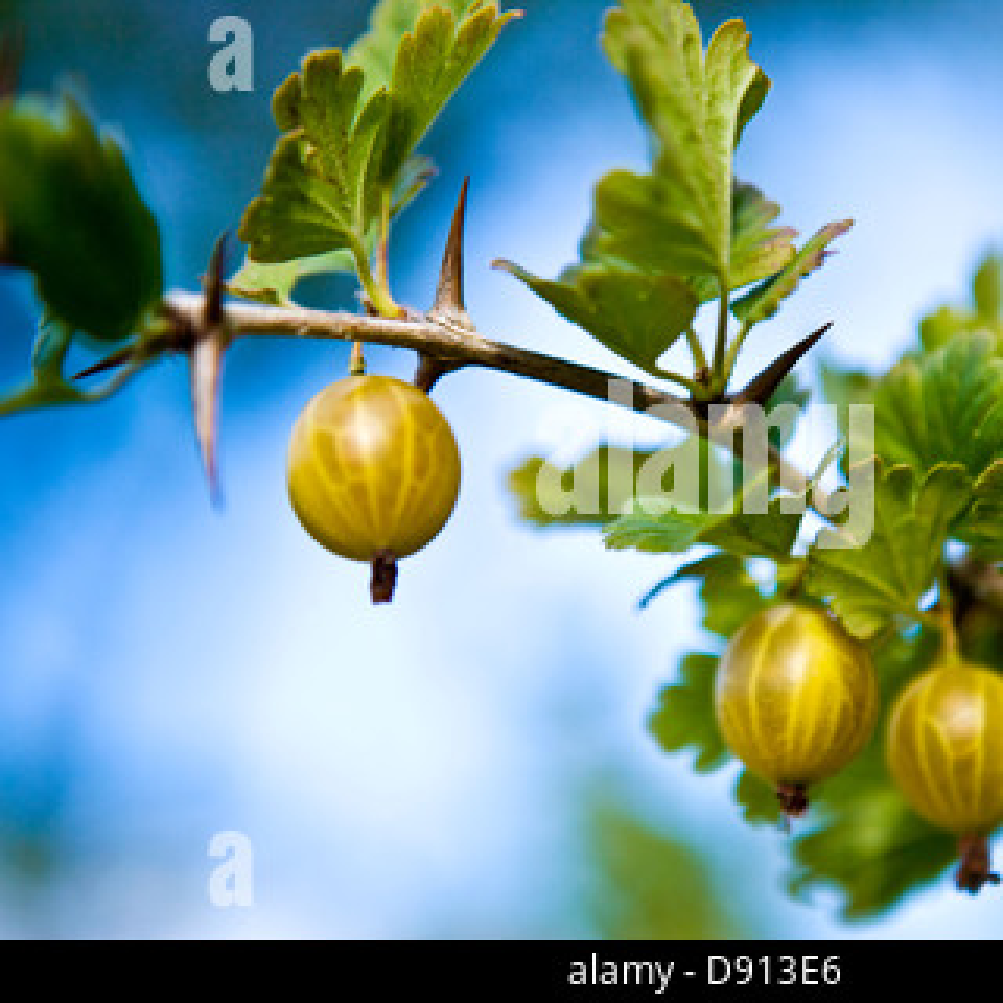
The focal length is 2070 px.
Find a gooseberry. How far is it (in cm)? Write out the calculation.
Position in the image: (963, 756)
Endpoints: (951, 662), (982, 882)
Apparent size = √((982 − 951)² + (882 − 662)²) = 222 px
Actual size ≈ 2.3 cm
Distance from the camera = focal length × actual size ÷ apparent size = 2070 × 2.3 ÷ 222 = 21.4 cm
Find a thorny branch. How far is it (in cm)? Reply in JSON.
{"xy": [706, 421], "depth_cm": 21.2}
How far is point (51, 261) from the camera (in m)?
0.185
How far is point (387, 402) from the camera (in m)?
0.202
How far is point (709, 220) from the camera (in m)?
0.200
